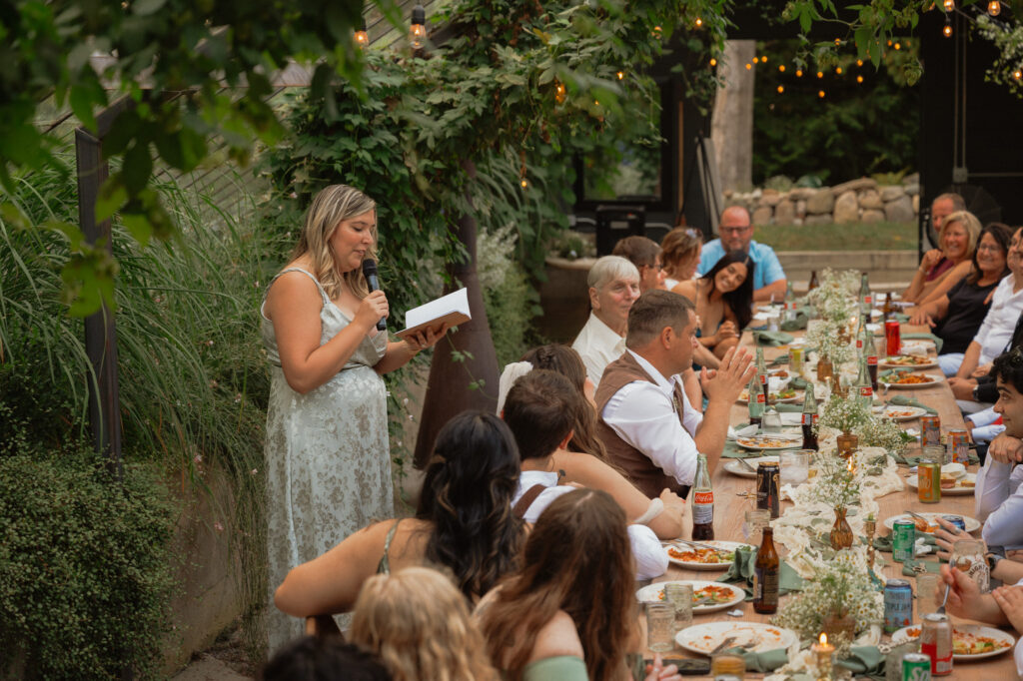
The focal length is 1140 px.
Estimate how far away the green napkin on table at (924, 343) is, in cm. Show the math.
Edge pixels: (901, 342), (942, 342)
True size ≈ 25.2 cm
Size in pixels = 942 - 901 = 41 px
Depth = focal length * true size / size in pixels = 1140 * 25.2 / 41 = 700.7 cm
